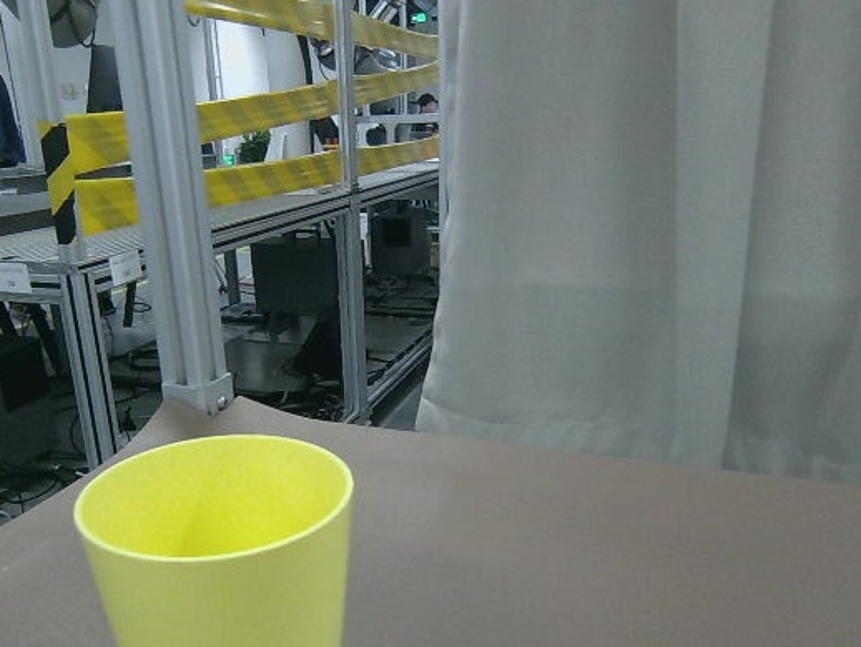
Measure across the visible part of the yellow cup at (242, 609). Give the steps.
Actual size ≈ 6.7 cm
Endpoints: (105, 609), (343, 609)
Size in the image = 343 - 105 = 238 px
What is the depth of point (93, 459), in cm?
140.4
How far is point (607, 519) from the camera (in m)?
0.377
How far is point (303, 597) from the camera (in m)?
0.208
